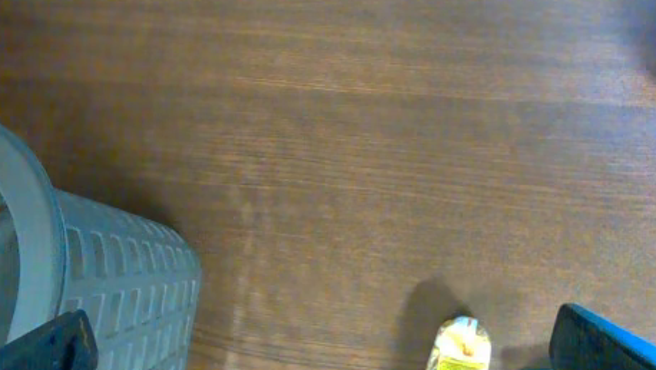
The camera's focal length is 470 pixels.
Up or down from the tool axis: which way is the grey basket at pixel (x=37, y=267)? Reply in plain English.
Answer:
Shift down.
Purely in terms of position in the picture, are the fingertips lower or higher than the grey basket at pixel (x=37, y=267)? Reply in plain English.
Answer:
The fingertips are lower in the picture.
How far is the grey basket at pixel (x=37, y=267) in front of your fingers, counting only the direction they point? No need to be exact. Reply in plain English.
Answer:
Still 0.09 m.
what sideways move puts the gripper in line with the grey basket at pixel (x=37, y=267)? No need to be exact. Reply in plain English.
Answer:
Best guess: 0.12 m left.
